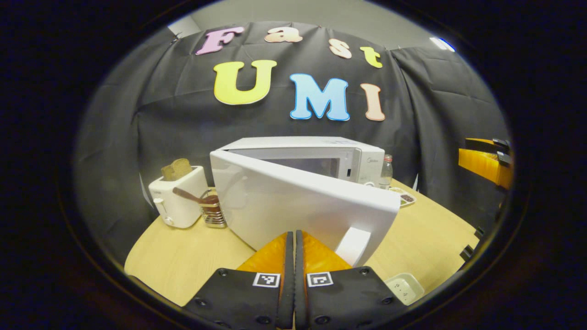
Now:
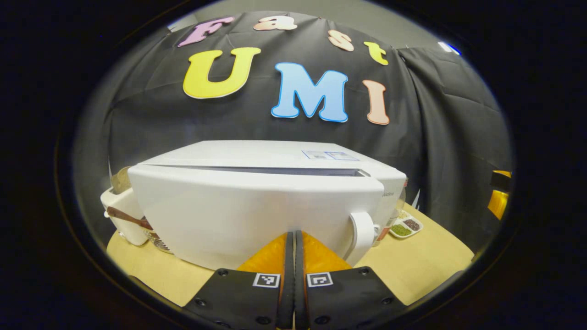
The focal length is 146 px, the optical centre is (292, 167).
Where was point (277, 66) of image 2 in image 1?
[291, 77]
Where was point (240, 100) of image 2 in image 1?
[264, 105]
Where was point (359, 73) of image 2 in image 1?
[357, 77]
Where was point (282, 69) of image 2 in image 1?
[295, 79]
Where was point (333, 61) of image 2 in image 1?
[335, 69]
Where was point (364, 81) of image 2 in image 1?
[361, 85]
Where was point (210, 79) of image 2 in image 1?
[238, 88]
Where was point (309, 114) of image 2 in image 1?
[319, 116]
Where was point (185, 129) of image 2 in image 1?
[219, 130]
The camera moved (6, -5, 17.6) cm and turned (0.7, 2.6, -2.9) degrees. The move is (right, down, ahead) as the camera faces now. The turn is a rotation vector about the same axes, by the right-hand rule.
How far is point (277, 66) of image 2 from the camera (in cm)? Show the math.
Match in image 1: (291, 77)
Lens distortion: too large to triangulate
Depth ≈ 51.2 cm
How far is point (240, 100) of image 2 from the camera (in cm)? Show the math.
Match in image 1: (264, 105)
Lens distortion: too large to triangulate
Depth ≈ 52.0 cm
